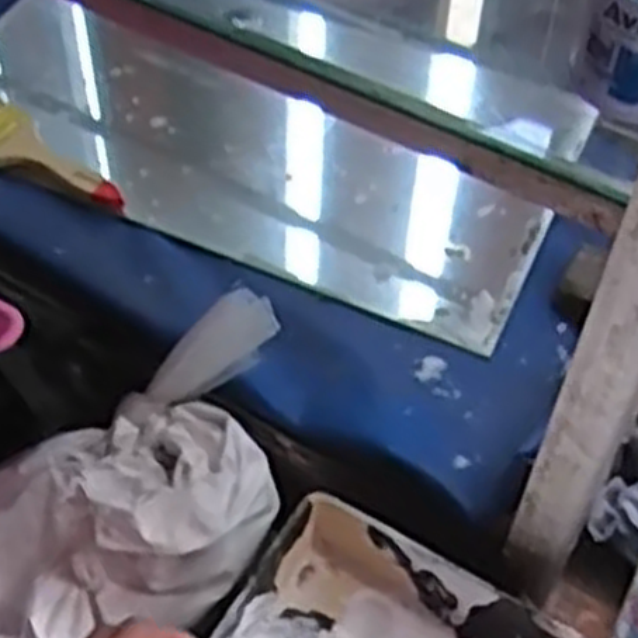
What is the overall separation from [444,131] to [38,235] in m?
0.403

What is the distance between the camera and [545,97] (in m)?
0.857

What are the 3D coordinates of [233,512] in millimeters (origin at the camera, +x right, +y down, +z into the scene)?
(-48, 108, 622)

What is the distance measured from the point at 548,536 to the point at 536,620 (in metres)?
0.050

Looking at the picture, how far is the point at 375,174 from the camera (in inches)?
49.14

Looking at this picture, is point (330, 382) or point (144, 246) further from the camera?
point (144, 246)

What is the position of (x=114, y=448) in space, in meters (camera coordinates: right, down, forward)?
(-0.120, 0.076, 0.645)

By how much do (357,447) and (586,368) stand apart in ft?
0.770

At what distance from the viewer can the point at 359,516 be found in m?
0.621

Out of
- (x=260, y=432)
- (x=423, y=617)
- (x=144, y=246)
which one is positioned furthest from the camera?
(x=144, y=246)

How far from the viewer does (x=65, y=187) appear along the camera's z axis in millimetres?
792

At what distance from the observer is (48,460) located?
0.654m

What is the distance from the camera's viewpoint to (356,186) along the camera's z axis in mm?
1254

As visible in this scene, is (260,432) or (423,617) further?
(260,432)

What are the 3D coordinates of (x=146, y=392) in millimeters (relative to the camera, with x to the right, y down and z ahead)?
(-108, 46, 687)

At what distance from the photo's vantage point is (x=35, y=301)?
2.411 ft

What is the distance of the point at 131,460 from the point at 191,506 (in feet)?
0.209

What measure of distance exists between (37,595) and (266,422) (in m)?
0.173

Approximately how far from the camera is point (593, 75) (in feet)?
1.467

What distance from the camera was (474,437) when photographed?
0.670 metres

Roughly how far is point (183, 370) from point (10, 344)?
0.363 ft

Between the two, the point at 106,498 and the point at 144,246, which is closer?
the point at 106,498

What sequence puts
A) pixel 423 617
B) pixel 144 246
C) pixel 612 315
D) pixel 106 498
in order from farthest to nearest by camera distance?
pixel 144 246, pixel 423 617, pixel 106 498, pixel 612 315
